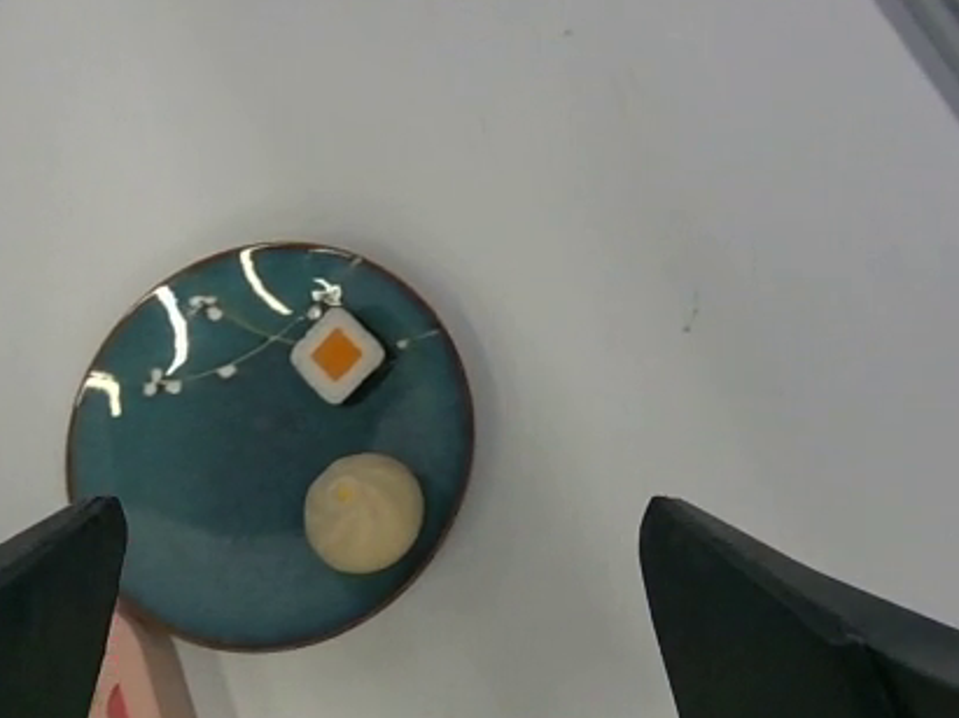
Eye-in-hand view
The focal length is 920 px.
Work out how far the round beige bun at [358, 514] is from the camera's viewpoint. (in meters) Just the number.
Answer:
0.422
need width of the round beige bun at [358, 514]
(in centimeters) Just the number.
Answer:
5.7
